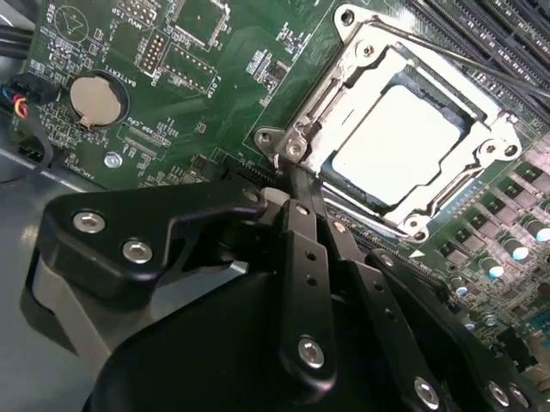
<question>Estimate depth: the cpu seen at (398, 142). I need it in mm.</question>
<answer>142 millimeters from the camera.</answer>
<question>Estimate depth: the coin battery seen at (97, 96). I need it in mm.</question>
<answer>135 millimeters from the camera.</answer>
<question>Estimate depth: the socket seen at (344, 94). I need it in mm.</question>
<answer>133 millimeters from the camera.</answer>
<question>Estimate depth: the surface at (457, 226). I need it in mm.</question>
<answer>173 millimeters from the camera.</answer>
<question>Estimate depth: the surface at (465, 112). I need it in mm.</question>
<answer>139 millimeters from the camera.</answer>
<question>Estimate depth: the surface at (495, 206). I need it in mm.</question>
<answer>164 millimeters from the camera.</answer>
